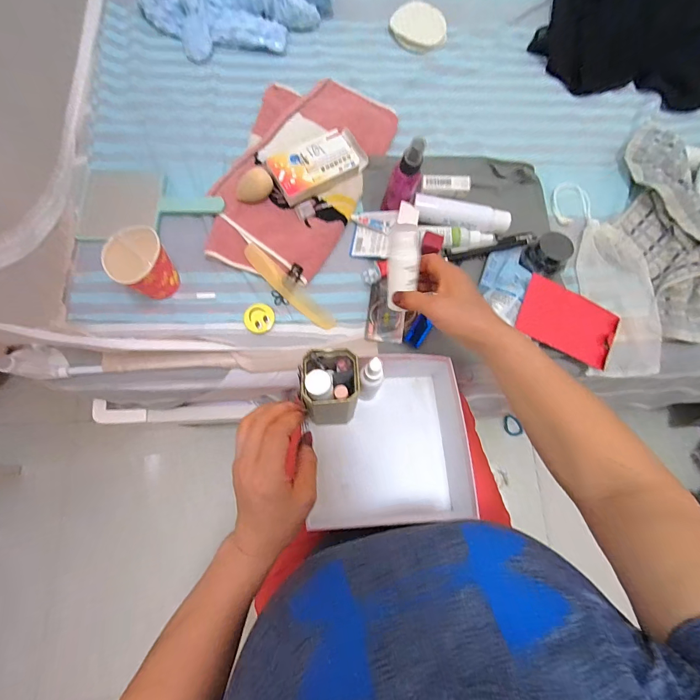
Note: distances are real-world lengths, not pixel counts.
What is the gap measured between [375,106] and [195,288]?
0.41 meters

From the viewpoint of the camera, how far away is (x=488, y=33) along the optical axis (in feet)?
2.17

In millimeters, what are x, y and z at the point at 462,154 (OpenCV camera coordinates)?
(188, -326, 594)

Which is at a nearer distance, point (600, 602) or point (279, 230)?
point (600, 602)

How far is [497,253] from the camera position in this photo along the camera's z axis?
545 millimetres

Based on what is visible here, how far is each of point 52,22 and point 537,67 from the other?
32.81 inches

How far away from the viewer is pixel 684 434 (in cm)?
100.0

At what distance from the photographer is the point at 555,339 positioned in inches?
20.88

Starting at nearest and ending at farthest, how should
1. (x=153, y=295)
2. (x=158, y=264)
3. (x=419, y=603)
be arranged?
1. (x=419, y=603)
2. (x=158, y=264)
3. (x=153, y=295)

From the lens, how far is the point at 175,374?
513 millimetres

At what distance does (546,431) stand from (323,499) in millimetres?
288

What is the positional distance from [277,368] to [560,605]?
39.9 centimetres

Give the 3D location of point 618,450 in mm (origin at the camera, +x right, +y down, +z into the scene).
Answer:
(227, 85, 301)

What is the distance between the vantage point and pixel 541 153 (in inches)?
24.47

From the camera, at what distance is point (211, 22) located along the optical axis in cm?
60.7

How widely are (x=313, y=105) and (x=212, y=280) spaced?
336mm

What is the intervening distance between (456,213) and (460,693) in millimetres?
530

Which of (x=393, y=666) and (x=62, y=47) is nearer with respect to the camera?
(x=393, y=666)

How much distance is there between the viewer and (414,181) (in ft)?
1.62

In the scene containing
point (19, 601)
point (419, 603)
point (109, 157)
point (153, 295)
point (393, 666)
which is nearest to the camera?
point (393, 666)

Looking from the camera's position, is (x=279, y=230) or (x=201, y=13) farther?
(x=201, y=13)

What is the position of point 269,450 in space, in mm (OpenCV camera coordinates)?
(-71, 87, 310)

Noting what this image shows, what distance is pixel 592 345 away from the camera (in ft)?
1.71
